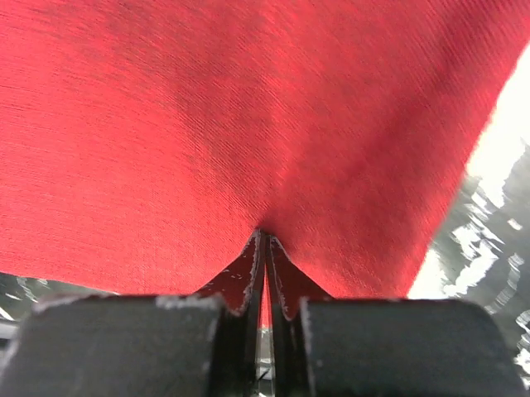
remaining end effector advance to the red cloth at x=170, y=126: 2 centimetres
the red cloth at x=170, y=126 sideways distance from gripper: 4 centimetres to the left
